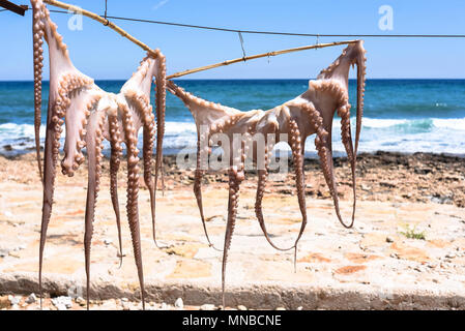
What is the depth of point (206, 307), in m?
2.952
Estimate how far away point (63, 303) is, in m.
2.996
